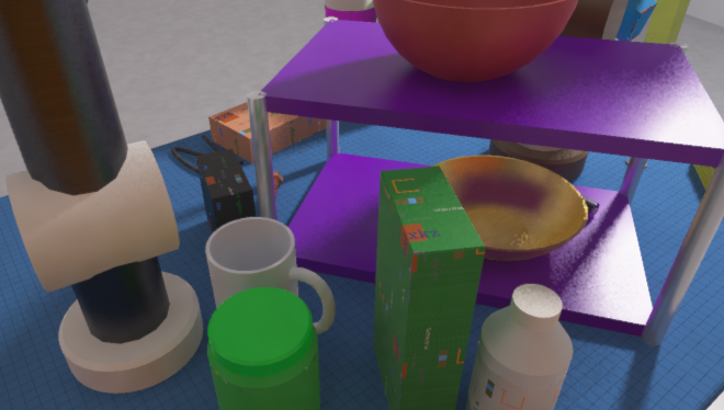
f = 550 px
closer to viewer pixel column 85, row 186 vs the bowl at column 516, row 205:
pixel column 85, row 186
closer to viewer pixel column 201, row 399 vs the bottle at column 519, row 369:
bottle at column 519, row 369
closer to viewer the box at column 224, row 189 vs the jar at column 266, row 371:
jar
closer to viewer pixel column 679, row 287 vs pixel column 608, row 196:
pixel column 679, row 287
